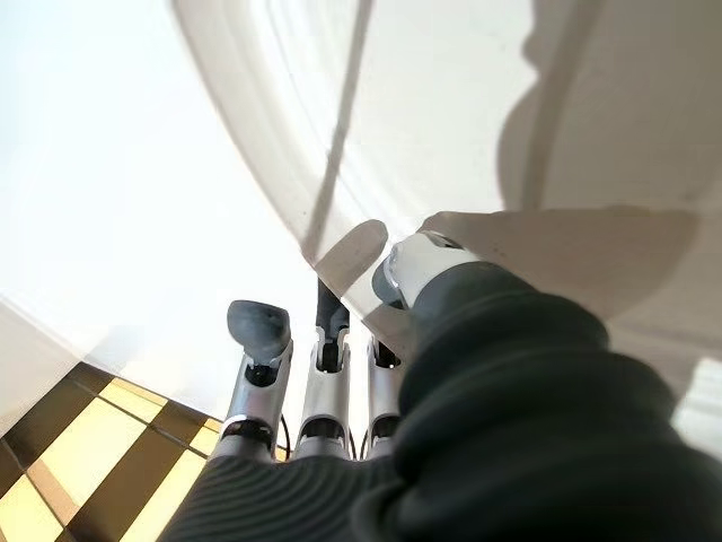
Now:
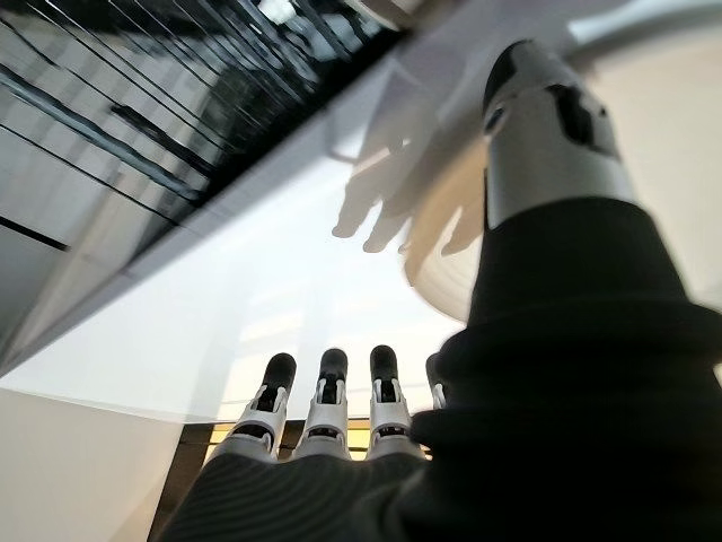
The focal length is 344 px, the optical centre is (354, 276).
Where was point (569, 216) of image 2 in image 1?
on the gripper
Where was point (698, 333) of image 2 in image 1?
on the gripper
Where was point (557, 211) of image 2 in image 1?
on the gripper
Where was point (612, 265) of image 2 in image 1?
on the gripper
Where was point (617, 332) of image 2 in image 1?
on the gripper
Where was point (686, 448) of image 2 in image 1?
on the gripper
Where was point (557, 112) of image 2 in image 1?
on the gripper
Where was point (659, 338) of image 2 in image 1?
on the gripper
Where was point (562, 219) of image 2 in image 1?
on the gripper
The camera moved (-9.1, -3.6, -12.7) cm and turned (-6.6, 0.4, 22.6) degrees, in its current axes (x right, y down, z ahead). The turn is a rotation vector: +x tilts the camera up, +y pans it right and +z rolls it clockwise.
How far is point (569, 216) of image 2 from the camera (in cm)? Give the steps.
In image 1: it moves with the camera, so can't triangulate
Estimated depth: about 5.4 cm
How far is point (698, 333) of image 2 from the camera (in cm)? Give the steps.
In image 1: it moves with the camera, so can't triangulate
Estimated depth: about 4.1 cm
